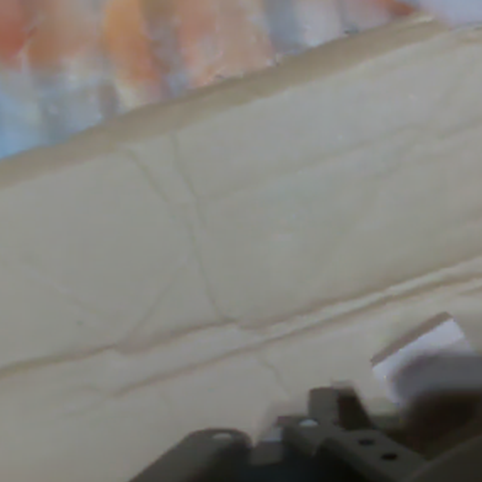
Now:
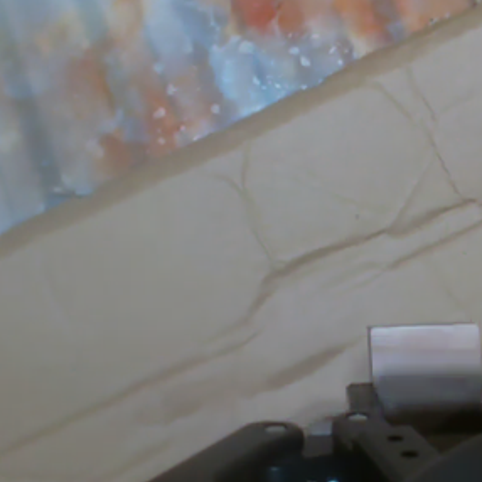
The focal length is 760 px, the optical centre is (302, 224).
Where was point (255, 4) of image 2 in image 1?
[2, 27]
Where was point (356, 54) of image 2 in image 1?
[121, 108]
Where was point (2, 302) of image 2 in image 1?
out of view
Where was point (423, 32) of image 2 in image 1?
[205, 91]
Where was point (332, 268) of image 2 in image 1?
[40, 386]
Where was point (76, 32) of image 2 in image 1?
out of view
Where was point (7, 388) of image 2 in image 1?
out of view
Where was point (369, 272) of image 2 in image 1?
[88, 397]
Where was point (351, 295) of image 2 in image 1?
[59, 425]
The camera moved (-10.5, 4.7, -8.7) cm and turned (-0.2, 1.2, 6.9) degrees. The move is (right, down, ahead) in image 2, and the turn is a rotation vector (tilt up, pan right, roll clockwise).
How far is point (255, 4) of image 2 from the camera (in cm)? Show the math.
Match in image 1: (2, 27)
Lens distortion: small
Without the rotation = (2, 27) rotated by (0.2, -1.2, -6.9) degrees = (-39, 61)
Shift in x = -39 − 255 = -294 px
Pixels from centre = -39 − 302 = -341 px
Depth = (focal length × move right − pixels from centre × move ahead) / shift = (760 × (-10.5) − (-341) × (-8.7)) / (-294) = (-7980 − 2966.7) / (-294) = -10946.7 / (-294) = 37.2 cm
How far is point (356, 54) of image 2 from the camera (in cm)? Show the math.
Match in image 1: (121, 108)
Lens distortion: small
Without the rotation = (121, 108) rotated by (0.2, -1.2, -6.9) degrees = (91, 128)
Shift in x = 91 − 356 = -265 px
Pixels from centre = 91 − 302 = -211 px
Depth = (focal length × move right − pixels from centre × move ahead) / shift = (760 × (-10.5) − (-211) × (-8.7)) / (-265) = (-7980 − 1835.7) / (-265) = -9815.7 / (-265) = 37.0 cm
